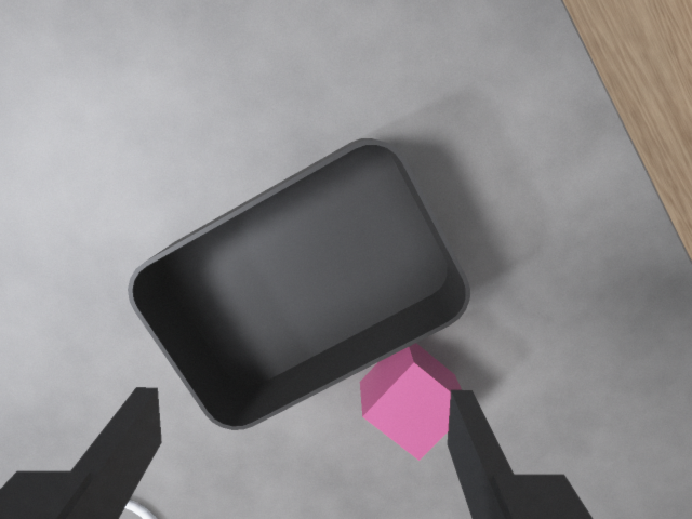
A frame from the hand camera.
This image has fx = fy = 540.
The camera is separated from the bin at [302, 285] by 33.7 centimetres.
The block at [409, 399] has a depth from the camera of 31.1 centimetres.
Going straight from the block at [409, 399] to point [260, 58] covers 21.5 centimetres.
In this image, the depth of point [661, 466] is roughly 37.4 centimetres.
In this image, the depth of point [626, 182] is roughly 32.7 centimetres.
